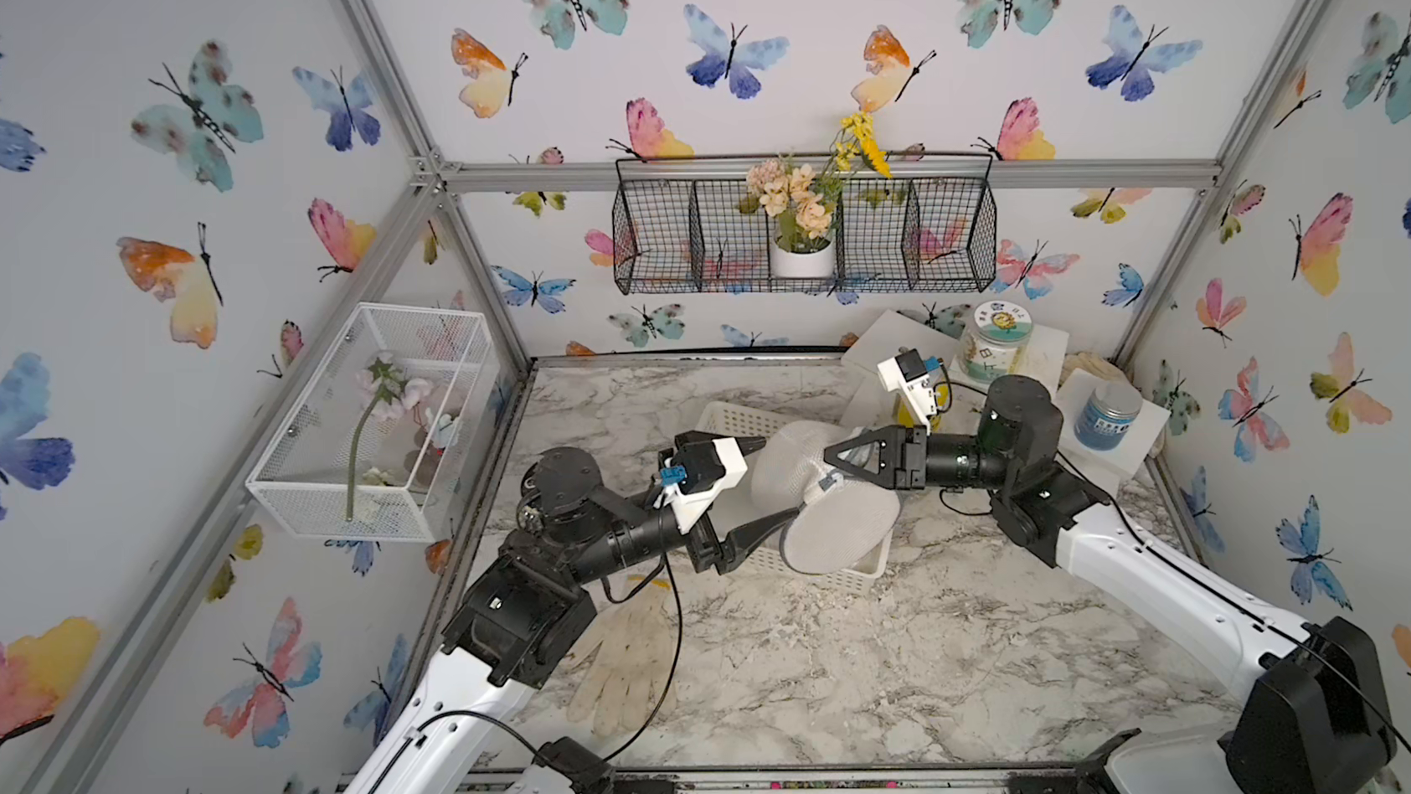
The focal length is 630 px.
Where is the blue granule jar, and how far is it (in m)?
(1101, 423), 0.862 m
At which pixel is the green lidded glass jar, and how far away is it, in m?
(1001, 327), 0.836 m
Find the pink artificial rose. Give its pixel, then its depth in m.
(384, 390), 0.756 m
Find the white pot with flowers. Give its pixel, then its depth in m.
(797, 199), 0.824 m
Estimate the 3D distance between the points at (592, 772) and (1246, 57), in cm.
120.2
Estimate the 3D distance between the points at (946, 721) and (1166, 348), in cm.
82.4
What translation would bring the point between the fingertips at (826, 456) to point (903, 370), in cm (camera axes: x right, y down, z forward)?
8.0, -9.1, -0.9
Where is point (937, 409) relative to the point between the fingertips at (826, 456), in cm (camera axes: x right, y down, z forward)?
11.8, -5.1, 0.0
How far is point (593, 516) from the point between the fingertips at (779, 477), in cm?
18.2
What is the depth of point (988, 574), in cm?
95.7
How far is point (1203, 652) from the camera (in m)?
0.475
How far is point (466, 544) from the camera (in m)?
1.041
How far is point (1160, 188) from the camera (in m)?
0.996
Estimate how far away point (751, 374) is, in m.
1.228
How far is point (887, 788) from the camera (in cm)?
77.9
